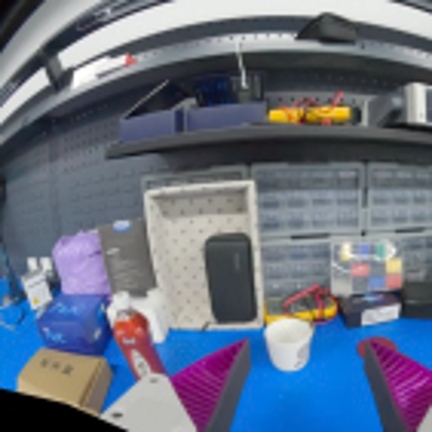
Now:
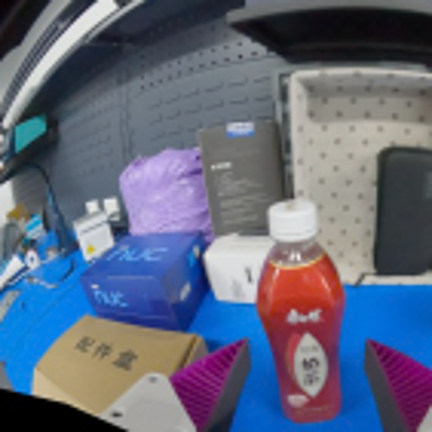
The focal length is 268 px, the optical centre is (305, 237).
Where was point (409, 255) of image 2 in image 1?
[234, 309]
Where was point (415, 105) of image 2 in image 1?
[234, 200]
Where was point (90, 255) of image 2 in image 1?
[35, 306]
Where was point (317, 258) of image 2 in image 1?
[132, 316]
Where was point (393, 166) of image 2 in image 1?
[211, 251]
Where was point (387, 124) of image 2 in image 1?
[214, 216]
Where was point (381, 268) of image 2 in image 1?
[220, 317]
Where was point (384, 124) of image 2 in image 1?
[212, 217]
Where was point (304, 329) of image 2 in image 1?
[131, 348]
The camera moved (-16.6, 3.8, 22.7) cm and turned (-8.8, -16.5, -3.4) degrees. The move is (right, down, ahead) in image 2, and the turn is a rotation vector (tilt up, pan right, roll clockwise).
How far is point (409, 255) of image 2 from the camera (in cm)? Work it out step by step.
Same point in image 1: (234, 309)
Lens distortion: too large to triangulate
Depth ≈ 42.7 cm
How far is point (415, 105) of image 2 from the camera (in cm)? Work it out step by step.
Same point in image 1: (234, 200)
Lens distortion: too large to triangulate
Depth ≈ 38.8 cm
